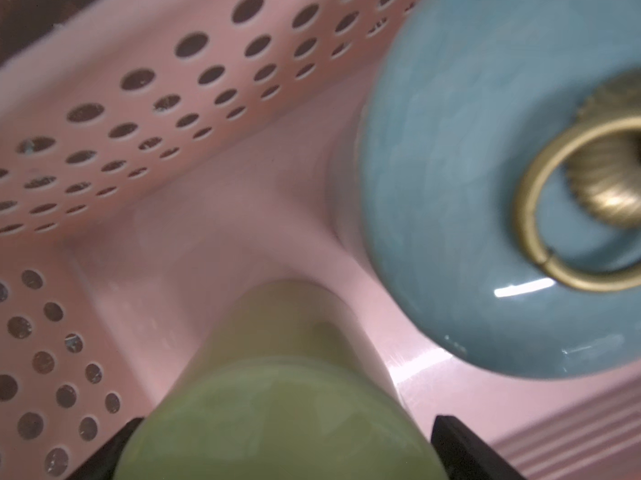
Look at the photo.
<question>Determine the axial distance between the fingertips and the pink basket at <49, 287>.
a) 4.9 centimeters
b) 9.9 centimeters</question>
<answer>a</answer>
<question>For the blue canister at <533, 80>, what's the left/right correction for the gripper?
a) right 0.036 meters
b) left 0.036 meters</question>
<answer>a</answer>
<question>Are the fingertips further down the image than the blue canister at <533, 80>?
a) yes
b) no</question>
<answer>a</answer>
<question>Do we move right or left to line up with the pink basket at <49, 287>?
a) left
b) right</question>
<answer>a</answer>
